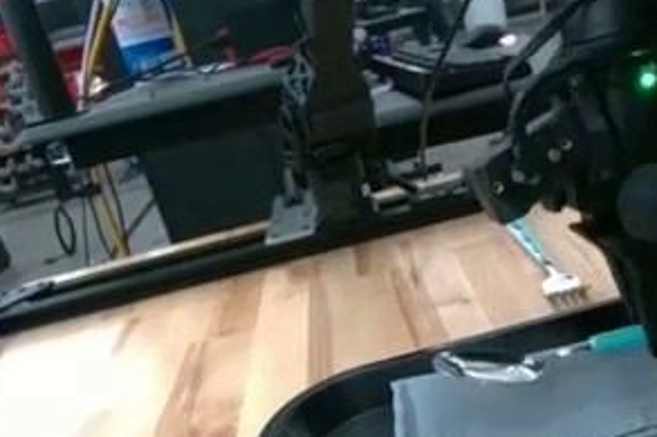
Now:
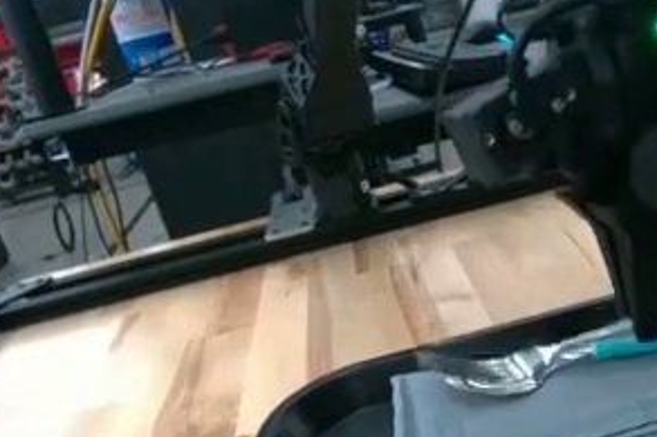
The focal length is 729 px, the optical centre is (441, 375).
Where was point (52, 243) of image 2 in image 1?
[53, 246]
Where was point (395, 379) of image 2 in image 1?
[396, 384]
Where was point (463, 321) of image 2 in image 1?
[463, 325]
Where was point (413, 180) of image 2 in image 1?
[414, 184]
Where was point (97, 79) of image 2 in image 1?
[98, 83]
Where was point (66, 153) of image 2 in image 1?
[67, 157]
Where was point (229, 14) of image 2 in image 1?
[231, 19]
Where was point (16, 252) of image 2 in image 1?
[18, 255]
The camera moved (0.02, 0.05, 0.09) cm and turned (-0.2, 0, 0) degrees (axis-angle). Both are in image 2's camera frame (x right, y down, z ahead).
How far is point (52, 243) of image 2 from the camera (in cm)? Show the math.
In image 1: (53, 246)
Lens distortion: small
Corrected for the turn = (53, 246) rotated by (0.2, 0, 0) degrees = (53, 243)
Parallax in x = 53 − 52 = 1 px, too small to triangulate
Depth by eye ≈ 347.7 cm
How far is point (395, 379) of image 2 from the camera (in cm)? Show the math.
In image 1: (396, 384)
Lens distortion: small
Corrected for the turn = (396, 384) rotated by (0.2, 0, 0) degrees = (396, 381)
Parallax in y = 381 − 379 = 2 px, too small to triangulate
Depth by eye ≈ 42.0 cm
